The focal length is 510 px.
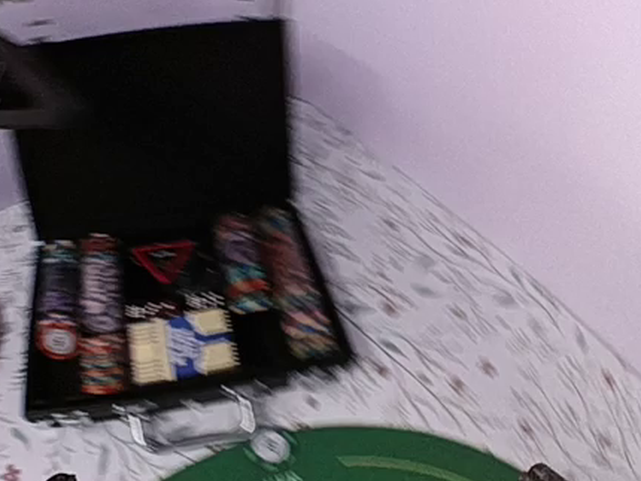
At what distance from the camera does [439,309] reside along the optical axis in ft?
1.708

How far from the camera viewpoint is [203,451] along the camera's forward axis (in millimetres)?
392

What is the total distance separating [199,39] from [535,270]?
44.5 centimetres

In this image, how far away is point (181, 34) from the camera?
45.1cm

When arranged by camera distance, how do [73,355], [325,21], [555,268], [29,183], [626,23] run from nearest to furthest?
[626,23] < [73,355] < [29,183] < [555,268] < [325,21]

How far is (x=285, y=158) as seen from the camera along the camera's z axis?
54.9 cm

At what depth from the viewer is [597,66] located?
403mm

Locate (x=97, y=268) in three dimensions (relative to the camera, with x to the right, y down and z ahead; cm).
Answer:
(-21.6, 2.7, 46.0)

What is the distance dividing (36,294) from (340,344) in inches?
11.82

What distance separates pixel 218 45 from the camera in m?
0.469

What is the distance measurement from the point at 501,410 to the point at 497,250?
0.694ft

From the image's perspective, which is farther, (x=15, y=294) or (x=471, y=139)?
(x=471, y=139)

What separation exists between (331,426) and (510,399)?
176 mm

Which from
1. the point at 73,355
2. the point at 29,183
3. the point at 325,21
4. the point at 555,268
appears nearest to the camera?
the point at 73,355

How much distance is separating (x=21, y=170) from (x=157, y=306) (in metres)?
0.202

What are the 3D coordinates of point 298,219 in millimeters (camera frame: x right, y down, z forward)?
(-23, -22, 547)

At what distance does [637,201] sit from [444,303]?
0.226 metres

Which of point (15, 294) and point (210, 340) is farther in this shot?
point (15, 294)

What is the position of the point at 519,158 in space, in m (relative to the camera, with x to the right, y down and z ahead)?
(0.216, -0.088, 0.518)

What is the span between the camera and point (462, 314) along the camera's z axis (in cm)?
51.8

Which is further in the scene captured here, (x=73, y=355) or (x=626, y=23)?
(x=73, y=355)

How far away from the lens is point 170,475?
0.372 metres

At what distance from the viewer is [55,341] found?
16.46 inches
